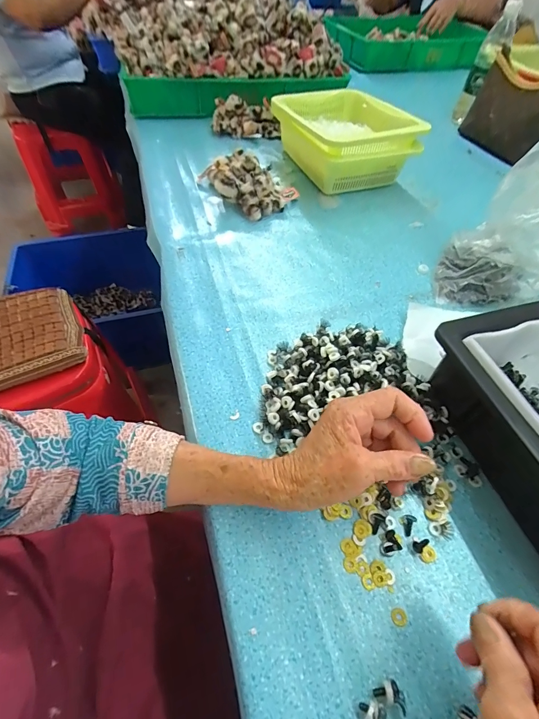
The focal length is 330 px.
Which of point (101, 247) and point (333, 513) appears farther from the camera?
point (101, 247)

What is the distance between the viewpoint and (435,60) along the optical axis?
103.3cm

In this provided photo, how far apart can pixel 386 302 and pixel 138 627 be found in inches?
19.43

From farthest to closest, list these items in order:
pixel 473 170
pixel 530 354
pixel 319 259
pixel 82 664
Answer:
pixel 473 170
pixel 319 259
pixel 530 354
pixel 82 664

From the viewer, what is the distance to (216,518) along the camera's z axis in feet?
0.997

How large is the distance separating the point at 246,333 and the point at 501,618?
13.53 inches

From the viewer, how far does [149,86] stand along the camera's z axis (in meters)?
0.692

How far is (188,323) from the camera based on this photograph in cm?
43.2

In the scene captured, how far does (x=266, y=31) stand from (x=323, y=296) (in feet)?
2.214

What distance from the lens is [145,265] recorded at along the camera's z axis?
1485 millimetres

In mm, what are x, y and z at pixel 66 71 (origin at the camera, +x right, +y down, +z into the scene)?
(-608, -863, 1003)

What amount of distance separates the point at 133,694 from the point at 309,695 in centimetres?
20.7

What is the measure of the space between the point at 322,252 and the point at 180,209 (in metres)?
0.255

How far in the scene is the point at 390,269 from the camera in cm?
51.8

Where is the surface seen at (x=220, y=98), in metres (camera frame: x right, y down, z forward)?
(-0.103, -0.544, 0.698)

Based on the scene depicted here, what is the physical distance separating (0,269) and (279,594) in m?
1.930

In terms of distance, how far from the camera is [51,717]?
11.54 inches

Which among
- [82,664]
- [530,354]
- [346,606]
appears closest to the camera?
[346,606]

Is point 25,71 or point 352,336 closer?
point 352,336

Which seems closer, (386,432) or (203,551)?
(386,432)

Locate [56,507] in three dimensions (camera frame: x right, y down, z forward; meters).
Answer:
(-0.180, 0.125, 0.283)

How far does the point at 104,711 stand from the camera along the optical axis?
0.317 metres

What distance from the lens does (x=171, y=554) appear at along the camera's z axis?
1.339 feet
